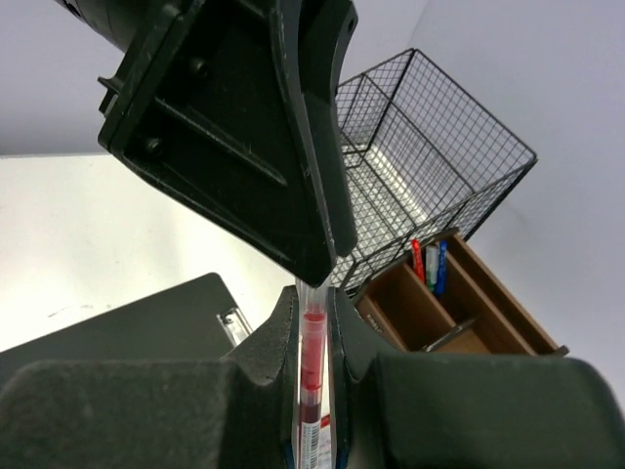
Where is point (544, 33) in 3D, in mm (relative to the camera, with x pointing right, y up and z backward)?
(291, 260, -486)

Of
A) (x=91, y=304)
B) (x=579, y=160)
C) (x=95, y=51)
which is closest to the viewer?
(x=91, y=304)

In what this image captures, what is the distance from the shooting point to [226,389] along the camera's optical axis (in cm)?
4.1

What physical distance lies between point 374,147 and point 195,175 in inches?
26.46

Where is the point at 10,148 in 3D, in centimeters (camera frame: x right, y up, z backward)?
(-45.6, 13.3, -56.4)

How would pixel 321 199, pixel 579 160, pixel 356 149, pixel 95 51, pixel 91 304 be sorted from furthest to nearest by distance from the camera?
1. pixel 356 149
2. pixel 95 51
3. pixel 579 160
4. pixel 91 304
5. pixel 321 199

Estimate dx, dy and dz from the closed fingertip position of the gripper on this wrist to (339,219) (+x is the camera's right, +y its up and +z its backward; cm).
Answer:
(1.2, 3.2, -3.0)

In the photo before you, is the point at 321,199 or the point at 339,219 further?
the point at 339,219

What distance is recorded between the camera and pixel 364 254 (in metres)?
0.591

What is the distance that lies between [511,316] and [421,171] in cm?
33.2

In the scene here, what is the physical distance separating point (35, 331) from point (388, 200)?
0.542m

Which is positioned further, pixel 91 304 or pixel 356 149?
pixel 356 149

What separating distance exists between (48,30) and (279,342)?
57.5 centimetres

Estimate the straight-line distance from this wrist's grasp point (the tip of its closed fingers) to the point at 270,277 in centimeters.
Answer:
38.1

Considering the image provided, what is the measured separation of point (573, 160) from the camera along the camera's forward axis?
47.3 centimetres

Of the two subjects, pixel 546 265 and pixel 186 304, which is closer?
pixel 186 304

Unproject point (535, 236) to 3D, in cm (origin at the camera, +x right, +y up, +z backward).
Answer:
(30.3, 0.1, -52.8)

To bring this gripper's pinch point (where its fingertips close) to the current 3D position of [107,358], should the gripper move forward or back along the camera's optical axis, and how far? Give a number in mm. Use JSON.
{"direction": "forward", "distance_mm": 254}

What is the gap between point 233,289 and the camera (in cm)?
49.7

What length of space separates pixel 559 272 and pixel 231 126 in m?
0.520

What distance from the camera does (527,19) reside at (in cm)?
50.1

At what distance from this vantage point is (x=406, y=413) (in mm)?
36

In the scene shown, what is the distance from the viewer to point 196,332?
44.6 cm

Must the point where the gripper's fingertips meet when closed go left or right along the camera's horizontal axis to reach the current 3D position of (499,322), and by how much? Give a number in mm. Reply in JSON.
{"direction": "right", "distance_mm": 201}

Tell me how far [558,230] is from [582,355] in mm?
164

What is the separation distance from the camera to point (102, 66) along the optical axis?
526mm

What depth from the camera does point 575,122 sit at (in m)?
0.466
